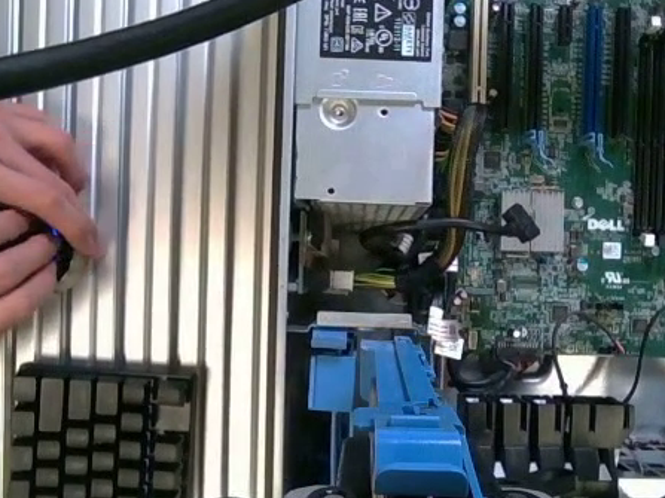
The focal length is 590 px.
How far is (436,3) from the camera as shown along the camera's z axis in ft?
0.887

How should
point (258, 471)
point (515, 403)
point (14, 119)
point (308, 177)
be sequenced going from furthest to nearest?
point (258, 471), point (14, 119), point (515, 403), point (308, 177)

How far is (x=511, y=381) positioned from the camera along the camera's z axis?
0.410 meters

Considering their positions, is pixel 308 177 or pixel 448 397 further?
pixel 448 397

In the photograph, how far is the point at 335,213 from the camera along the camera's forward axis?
12.16 inches

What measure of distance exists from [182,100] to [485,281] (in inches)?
10.18

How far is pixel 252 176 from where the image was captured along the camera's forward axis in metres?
0.442

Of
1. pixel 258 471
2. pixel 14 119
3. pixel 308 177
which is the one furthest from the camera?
pixel 258 471

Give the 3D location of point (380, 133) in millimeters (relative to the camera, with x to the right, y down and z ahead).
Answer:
(22, -52, 269)

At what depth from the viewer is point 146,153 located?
44.6 cm

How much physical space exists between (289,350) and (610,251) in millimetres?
256

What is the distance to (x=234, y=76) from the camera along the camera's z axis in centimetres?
44.6

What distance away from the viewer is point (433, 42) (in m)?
0.269

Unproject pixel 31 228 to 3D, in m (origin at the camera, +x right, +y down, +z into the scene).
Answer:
(-0.192, -0.013, 0.386)

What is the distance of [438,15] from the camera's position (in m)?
0.270

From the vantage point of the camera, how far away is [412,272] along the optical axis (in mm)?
345

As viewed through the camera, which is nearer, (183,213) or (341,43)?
(341,43)

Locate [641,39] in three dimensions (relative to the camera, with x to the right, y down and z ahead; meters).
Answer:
(0.219, -0.148, 0.411)

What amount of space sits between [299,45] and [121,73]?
0.761 feet

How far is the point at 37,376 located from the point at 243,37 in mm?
283

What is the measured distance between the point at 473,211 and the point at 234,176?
177 millimetres

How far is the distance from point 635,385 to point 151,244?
36.5cm

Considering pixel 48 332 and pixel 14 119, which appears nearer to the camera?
pixel 14 119
